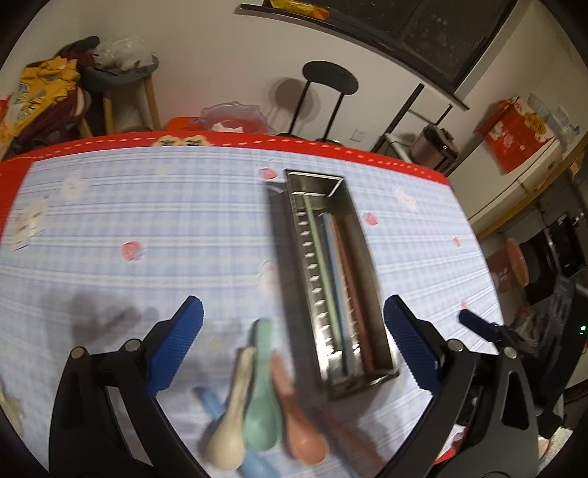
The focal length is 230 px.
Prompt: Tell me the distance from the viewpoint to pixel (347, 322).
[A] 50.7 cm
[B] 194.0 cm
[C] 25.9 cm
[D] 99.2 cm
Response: C

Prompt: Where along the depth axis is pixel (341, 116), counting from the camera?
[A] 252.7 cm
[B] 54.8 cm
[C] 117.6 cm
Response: C

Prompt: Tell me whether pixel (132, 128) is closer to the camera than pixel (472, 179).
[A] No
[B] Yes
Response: B

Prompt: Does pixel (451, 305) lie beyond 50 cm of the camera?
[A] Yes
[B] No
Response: B

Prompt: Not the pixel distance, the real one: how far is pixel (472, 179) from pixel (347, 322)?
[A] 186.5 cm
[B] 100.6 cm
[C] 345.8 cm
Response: A

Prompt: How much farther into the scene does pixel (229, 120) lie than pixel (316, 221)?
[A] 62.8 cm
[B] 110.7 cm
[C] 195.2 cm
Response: A

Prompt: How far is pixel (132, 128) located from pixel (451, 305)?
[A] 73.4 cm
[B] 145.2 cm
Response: B

